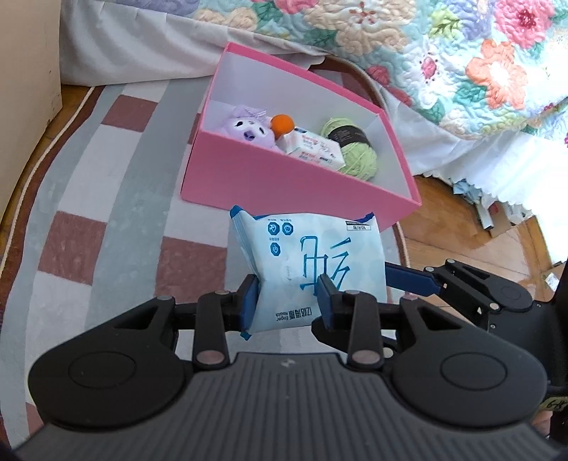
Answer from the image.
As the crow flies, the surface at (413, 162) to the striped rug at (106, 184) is 55.4 centimetres.
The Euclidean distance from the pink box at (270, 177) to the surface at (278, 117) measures 16.9 centimetres.
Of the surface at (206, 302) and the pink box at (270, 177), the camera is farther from the pink box at (270, 177).
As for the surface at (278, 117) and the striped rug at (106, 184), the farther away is the surface at (278, 117).
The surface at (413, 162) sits 51.7 centimetres from the camera.
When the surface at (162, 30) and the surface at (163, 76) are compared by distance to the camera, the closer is the surface at (162, 30).
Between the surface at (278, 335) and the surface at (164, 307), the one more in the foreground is the surface at (164, 307).
